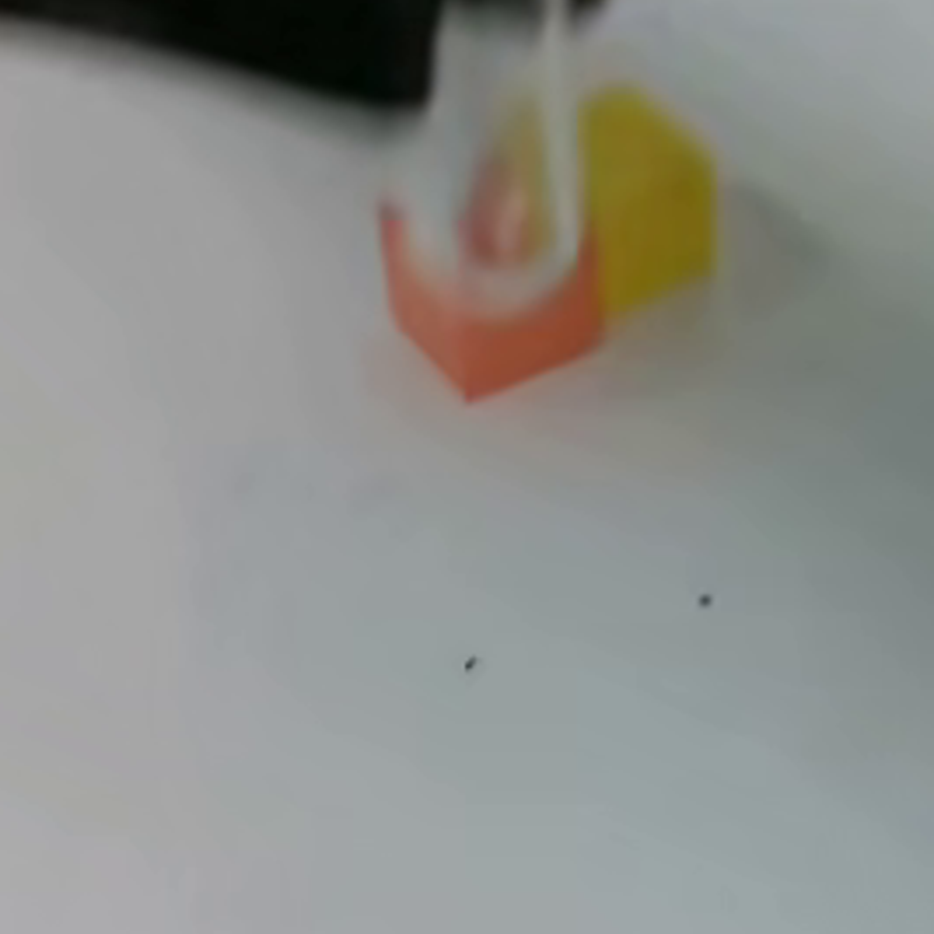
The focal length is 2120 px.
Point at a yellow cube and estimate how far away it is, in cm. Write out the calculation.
Location: (648, 176)
Edges: (643, 93), (659, 299)
Span in the image = √((659 - 643)² + (299 - 93)²) = 207 px
Real span ≈ 4.7 cm
Depth = focal length × real span / span in the image = 2120 × 4.7 / 207 = 48.1 cm
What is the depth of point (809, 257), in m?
0.49
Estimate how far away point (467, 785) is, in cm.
39.9
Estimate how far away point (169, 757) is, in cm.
39.9
